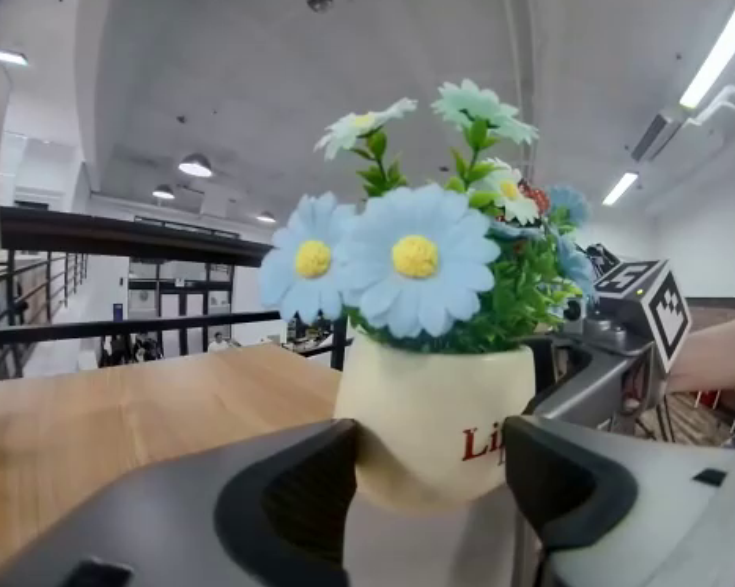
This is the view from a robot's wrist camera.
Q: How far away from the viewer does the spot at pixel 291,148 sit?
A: It's 4.48 m away.
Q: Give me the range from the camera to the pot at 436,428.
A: It's about 0.09 m away.
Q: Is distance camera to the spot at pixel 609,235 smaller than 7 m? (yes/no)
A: yes
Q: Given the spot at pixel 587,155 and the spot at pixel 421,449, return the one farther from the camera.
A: The spot at pixel 587,155 is further.
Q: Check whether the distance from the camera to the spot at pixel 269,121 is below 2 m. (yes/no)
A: no
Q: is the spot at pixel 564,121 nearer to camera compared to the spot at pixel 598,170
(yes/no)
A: yes
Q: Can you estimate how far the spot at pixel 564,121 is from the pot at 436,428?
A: About 3.87 m apart.
